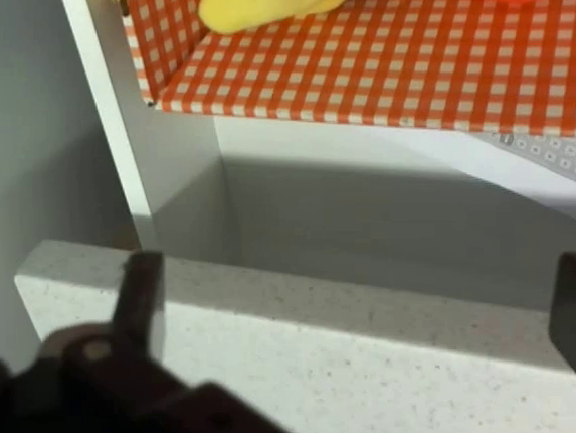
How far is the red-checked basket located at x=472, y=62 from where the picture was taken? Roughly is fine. It's 32cm away.
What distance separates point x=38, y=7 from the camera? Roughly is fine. The camera is 47cm from point x=38, y=7.
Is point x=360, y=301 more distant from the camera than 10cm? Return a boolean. true
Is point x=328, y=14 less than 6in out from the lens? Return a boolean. false
